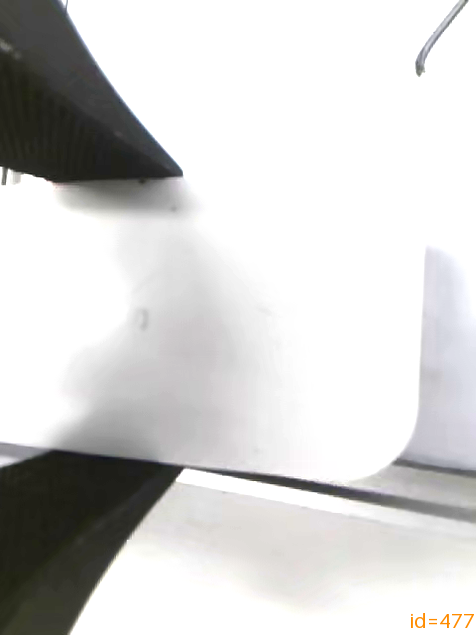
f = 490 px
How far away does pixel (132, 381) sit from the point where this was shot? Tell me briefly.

Estimated at 107 millimeters.

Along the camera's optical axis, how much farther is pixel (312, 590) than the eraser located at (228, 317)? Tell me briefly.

49 millimeters behind.

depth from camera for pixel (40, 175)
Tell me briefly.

It's 103 millimeters away.

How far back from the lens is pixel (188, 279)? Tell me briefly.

105 millimeters or so.

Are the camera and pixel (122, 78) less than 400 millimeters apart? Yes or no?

Yes.

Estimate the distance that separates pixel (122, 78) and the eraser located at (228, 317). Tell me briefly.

The distance is about 124 millimeters.

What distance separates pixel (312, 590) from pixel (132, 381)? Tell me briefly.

roughly 96 millimeters

